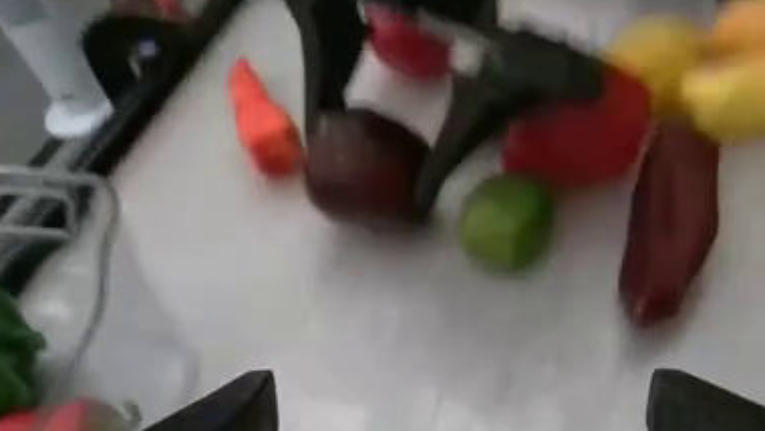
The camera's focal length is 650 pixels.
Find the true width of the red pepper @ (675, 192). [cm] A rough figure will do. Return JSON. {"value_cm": 4}
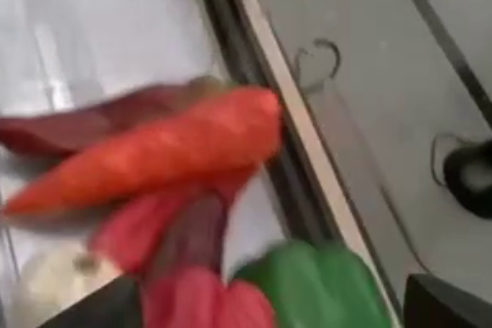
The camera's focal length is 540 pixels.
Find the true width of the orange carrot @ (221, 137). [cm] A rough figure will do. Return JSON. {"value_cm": 3}
